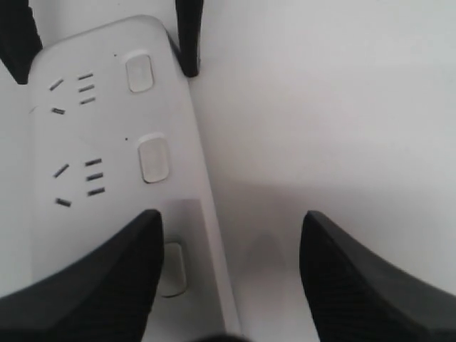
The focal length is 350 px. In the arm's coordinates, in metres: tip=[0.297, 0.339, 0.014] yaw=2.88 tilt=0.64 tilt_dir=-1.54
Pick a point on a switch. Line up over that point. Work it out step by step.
Switch: pixel (173, 267)
Where the gripper would land: (243, 253)
Error right in the picture ≈ -0.021 m
Error up in the picture ≈ -0.004 m
Picture right, in the arm's axes = (cos(yaw), sin(yaw)) = (cos(2.88), sin(2.88)) = (-0.966, 0.259)
Picture up, in the arm's axes = (-sin(yaw), cos(yaw)) = (-0.259, -0.966)
Move = error right × picture right + error up × picture up = -0.021 × (-0.966, 0.259) + (-0.004) × (-0.259, -0.966) = (0.021, -0.002) m
New position = tip + move = (0.297, 0.339) + (0.021, -0.002) = (0.318, 0.337) m
Distance to move = √(0.021² + (-0.002)²) = 0.021 m
Lined up to begin with (within 0.02 m)? 0.021 ≥ 0.02, so no
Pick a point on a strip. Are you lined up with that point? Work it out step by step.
Strip: pixel (107, 135)
Where the gripper would land: (243, 253)
Error right in the picture ≈ -0.053 m
Error up in the picture ≈ 0.047 m
Picture right, in the arm's axes = (cos(yaw), sin(yaw)) = (cos(2.88), sin(2.88)) = (-0.966, 0.259)
Picture up, in the arm's axes = (-sin(yaw), cos(yaw)) = (-0.259, -0.966)
Move = error right × picture right + error up × picture up = -0.053 × (-0.966, 0.259) + 0.047 × (-0.259, -0.966) = (0.039, -0.059) m
New position = tip + move = (0.297, 0.339) + (0.039, -0.059) = (0.336, 0.280) m
Distance to move = √(0.039² + (-0.059)²) = 0.071 m
Lined up (within 0.02 m)? 0.071 ≥ 0.02, so no
